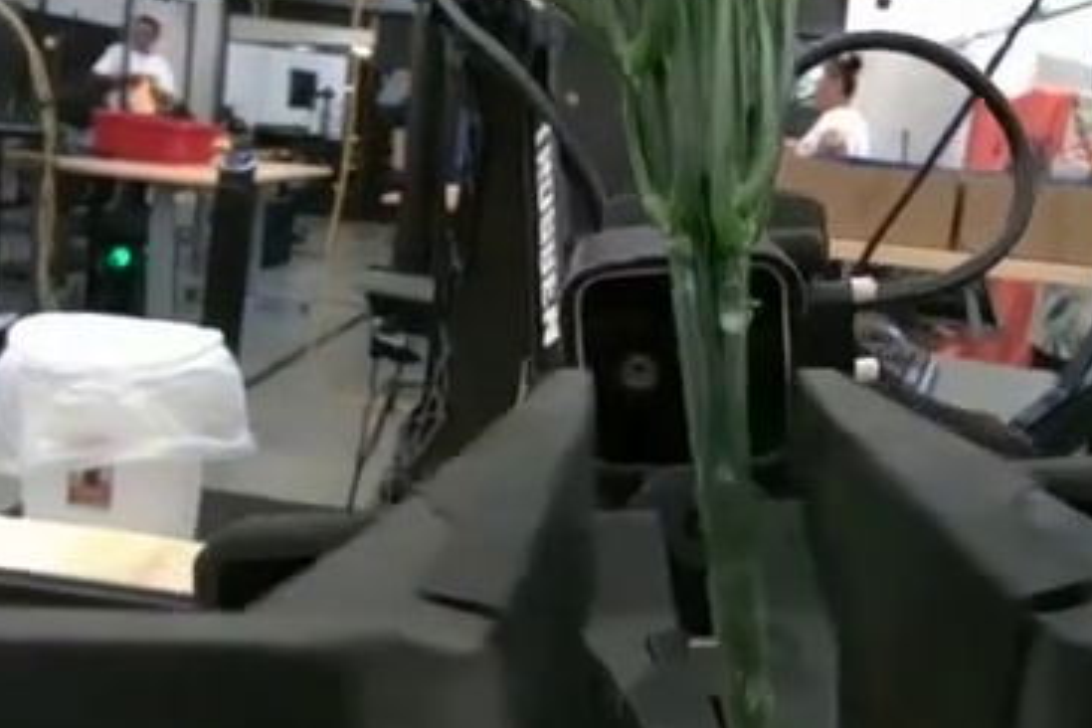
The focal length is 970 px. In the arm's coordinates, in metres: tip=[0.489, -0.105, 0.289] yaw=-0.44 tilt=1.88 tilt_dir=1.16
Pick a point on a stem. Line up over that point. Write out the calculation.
Stem: pixel (705, 273)
Going straight down, the gripper lands at: (700, 431)
Offset right in the image ~ -0.001 m
Offset up in the image ~ 0.007 m
Image right, in the arm's axes = (cos(yaw), sin(yaw)) = (cos(-0.44), sin(-0.44)) = (0.905, -0.426)
Image up, in the arm's axes = (-sin(yaw), cos(yaw)) = (0.426, 0.905)
Move = offset right * image right + offset up * image up = -0.001 * (0.905, -0.426) + 0.007 * (0.426, 0.905) = (0.002, 0.007) m
Target = tip + move = (0.489, -0.105) + (0.002, 0.007) = (0.491, -0.098) m
Length of the move = sqrt(0.002**2 + 0.007**2) = 0.007 m
Lined up before moving (within 0.02 m)? 0.007 < 0.02, so yes
